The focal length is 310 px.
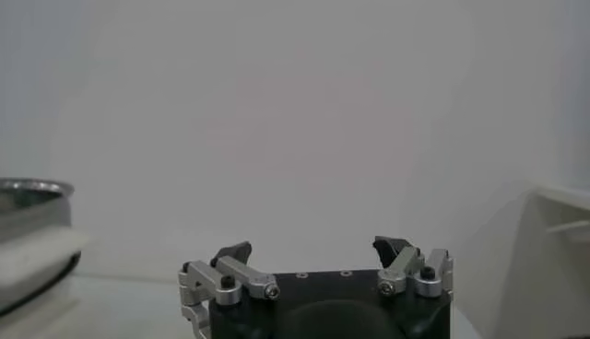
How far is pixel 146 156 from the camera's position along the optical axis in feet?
1.737

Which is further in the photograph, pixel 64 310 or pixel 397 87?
pixel 397 87

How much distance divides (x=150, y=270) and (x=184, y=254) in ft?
0.246

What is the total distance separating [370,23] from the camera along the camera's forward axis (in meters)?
0.471

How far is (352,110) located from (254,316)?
414mm

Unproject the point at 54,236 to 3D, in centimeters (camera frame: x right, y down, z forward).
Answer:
(-20.5, 5.3, 25.5)

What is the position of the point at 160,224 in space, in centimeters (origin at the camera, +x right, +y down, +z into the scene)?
(-24.8, 9.2, 54.8)

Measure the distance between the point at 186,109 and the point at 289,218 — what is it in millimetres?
254

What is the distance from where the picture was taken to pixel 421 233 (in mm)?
525

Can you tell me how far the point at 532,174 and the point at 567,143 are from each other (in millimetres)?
70

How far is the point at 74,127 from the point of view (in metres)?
0.529

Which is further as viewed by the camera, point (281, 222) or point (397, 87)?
point (281, 222)

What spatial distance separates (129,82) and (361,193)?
434mm

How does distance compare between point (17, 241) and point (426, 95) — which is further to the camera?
point (426, 95)

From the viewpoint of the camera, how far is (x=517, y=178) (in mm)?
500

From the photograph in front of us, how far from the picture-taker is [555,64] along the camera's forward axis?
0.466 meters

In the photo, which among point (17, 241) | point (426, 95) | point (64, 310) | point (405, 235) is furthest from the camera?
point (405, 235)

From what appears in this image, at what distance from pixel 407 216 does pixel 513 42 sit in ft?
1.034

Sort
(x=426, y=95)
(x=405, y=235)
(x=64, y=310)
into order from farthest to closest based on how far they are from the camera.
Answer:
(x=405, y=235), (x=426, y=95), (x=64, y=310)

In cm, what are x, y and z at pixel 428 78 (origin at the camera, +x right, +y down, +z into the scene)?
(20.5, -14.9, 48.0)

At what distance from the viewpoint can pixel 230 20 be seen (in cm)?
48.5

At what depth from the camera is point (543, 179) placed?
1.634 ft

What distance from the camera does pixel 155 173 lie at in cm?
53.3
